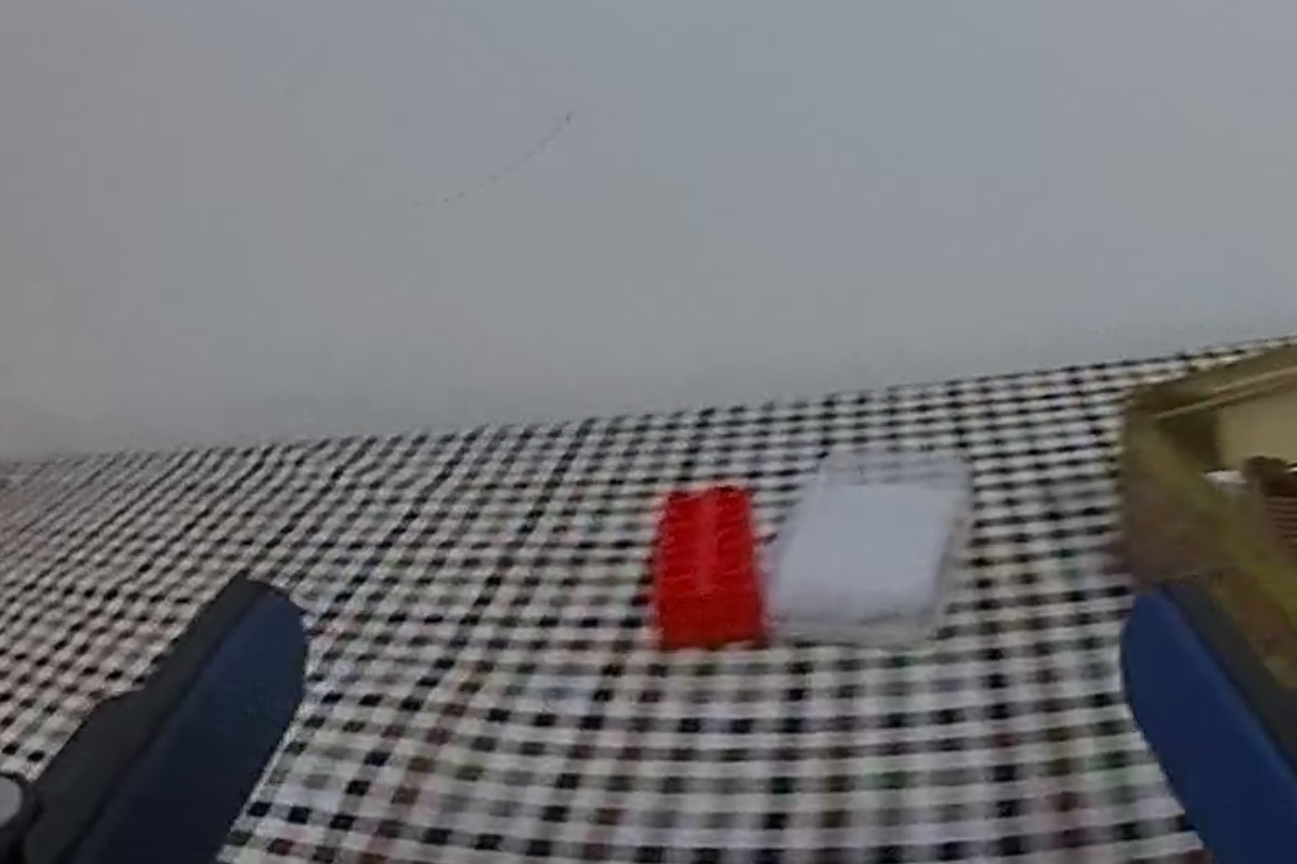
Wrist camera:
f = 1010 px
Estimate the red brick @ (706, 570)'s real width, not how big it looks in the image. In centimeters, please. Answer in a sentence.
The real-world width of the red brick @ (706, 570) is close to 3.4 centimeters.
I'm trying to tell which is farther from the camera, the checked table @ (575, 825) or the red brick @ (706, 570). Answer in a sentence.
From the camera's viewpoint, the farther of the checked table @ (575, 825) and the red brick @ (706, 570) is the red brick.
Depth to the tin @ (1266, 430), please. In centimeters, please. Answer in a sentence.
From where the picture was taken, the tin @ (1266, 430) is about 29.5 centimeters away.
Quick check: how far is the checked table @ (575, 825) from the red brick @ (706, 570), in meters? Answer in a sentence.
The straight-line distance between the checked table @ (575, 825) and the red brick @ (706, 570) is 0.094 meters.
